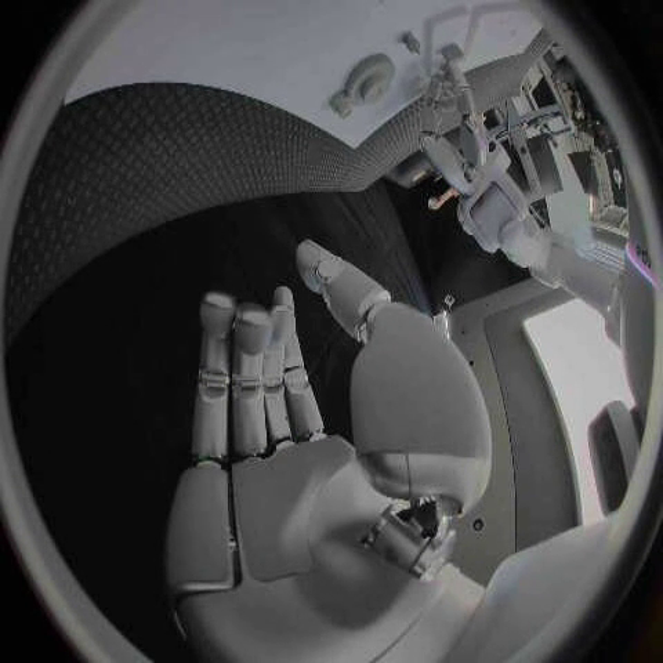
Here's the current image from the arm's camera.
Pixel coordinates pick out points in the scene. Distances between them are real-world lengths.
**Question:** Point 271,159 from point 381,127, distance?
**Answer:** 226 mm

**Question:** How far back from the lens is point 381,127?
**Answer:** 259 mm

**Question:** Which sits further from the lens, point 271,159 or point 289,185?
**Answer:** Point 289,185

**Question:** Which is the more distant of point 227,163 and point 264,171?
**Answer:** Point 264,171

